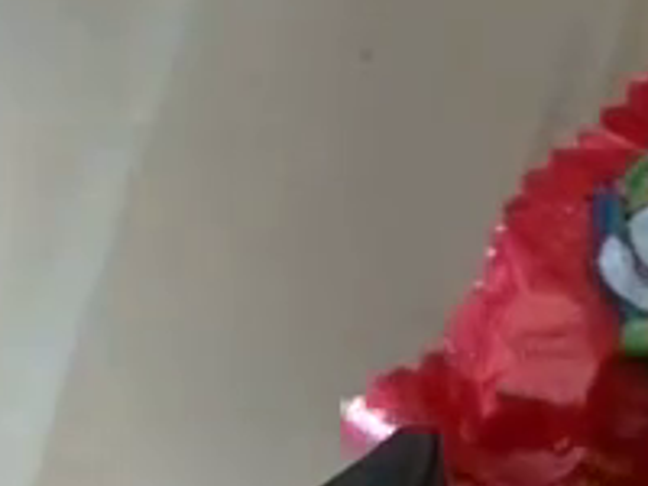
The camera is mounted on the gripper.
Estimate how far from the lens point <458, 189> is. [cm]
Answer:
12.6
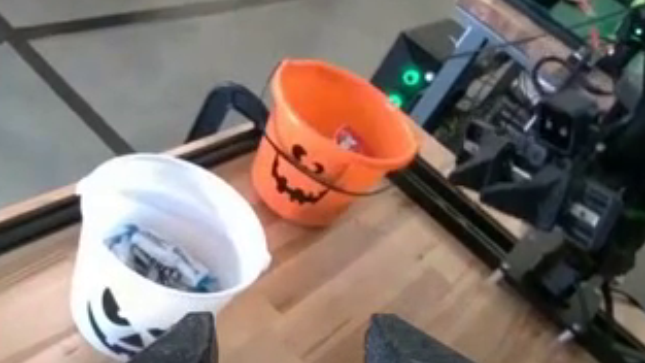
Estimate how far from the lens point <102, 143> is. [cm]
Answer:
203.7
